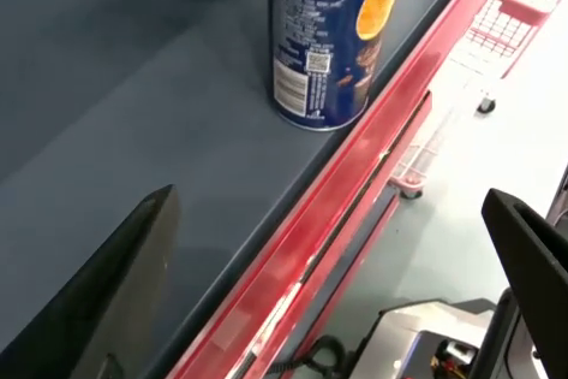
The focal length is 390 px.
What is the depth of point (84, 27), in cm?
28.6
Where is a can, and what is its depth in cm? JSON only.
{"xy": [327, 27], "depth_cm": 19.2}
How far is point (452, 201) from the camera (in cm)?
133.1
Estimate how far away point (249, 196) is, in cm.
23.2
